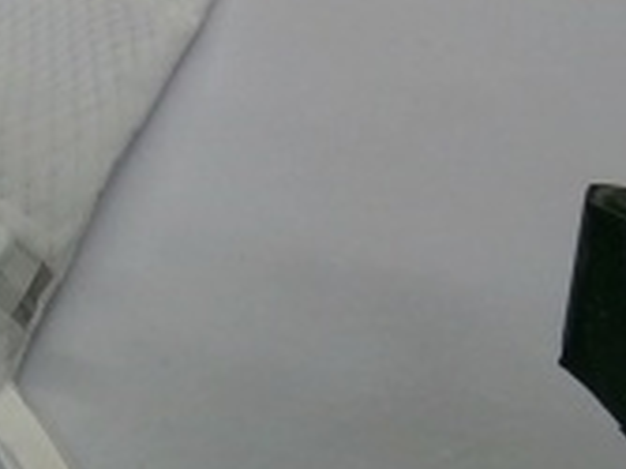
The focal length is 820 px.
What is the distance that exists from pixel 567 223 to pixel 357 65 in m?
0.08

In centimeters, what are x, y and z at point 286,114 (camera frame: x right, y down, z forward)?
(-0.8, -3.5, 23.9)

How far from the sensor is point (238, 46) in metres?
0.26

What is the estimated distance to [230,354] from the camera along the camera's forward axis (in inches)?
7.22

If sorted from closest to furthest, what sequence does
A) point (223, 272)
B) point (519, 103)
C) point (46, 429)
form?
1. point (46, 429)
2. point (223, 272)
3. point (519, 103)

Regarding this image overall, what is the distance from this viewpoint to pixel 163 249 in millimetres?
203

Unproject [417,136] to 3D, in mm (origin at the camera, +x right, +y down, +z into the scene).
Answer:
(29, -28, 235)

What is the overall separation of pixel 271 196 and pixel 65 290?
0.06 meters

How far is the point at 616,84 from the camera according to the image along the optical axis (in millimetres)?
254

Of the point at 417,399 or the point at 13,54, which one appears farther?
the point at 13,54

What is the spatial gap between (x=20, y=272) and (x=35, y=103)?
6.7 cm

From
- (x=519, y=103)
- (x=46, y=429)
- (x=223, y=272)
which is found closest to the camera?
(x=46, y=429)

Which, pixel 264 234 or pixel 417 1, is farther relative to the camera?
pixel 417 1

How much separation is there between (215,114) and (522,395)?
0.381ft

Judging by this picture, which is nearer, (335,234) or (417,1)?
(335,234)

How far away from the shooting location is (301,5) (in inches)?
10.90

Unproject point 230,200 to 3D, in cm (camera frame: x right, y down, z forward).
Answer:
(-2.2, -0.9, 21.5)

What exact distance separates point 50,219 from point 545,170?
13.3 centimetres

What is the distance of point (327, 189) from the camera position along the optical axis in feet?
0.72

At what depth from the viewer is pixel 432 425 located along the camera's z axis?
174 mm

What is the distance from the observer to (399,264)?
20.3 cm

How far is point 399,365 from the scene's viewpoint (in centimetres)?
18.3

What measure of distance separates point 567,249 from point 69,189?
12.8cm
